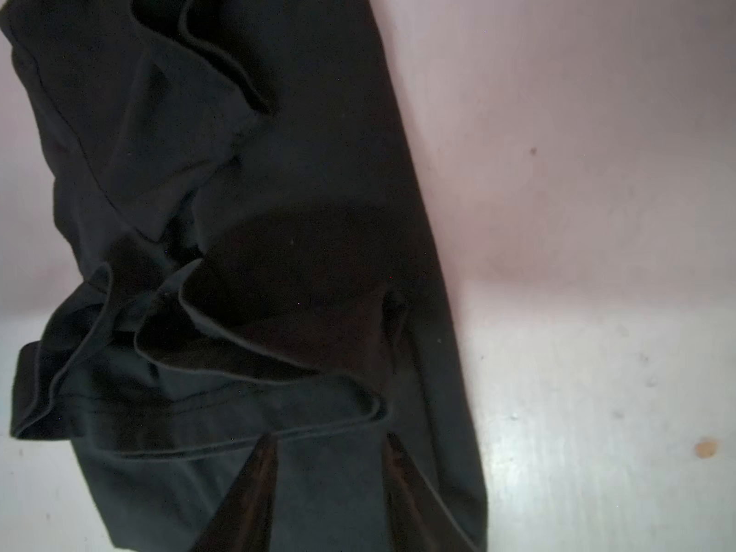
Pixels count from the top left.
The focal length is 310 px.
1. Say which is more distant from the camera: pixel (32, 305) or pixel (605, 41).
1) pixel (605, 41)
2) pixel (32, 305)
2) pixel (32, 305)
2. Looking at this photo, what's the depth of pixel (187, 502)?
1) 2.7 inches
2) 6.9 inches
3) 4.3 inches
2) 6.9 inches
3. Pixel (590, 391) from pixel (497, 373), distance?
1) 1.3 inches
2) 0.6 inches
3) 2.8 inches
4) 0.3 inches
1) 1.3 inches
